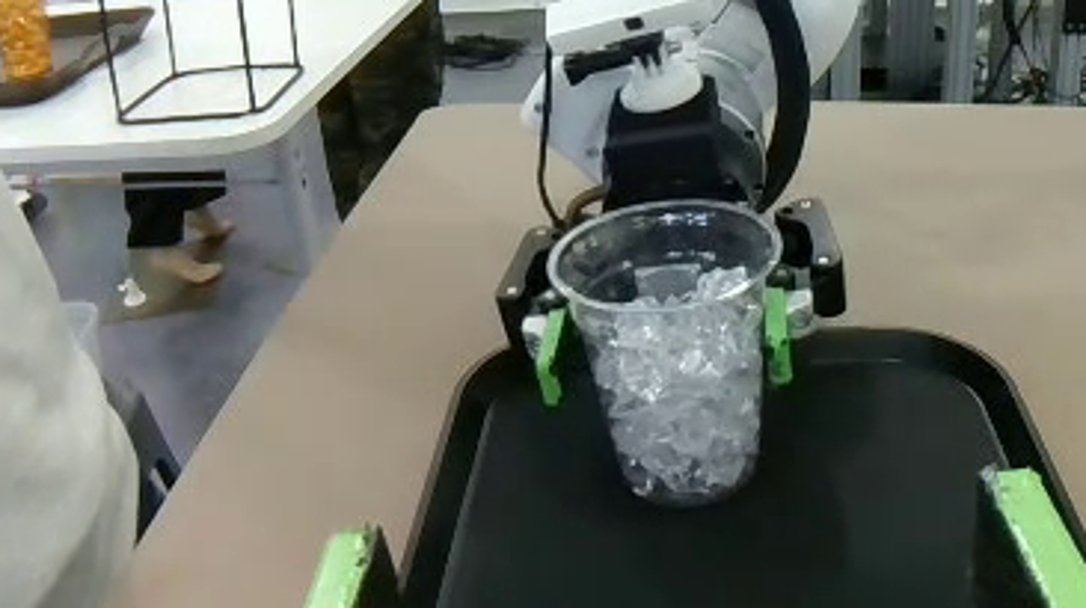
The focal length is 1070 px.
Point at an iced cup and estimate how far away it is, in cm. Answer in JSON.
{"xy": [704, 330], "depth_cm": 40.1}
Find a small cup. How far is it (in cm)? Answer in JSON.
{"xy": [31, 40], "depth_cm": 100.5}
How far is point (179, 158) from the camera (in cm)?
82.4
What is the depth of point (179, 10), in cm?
123.8
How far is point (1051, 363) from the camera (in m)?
0.532
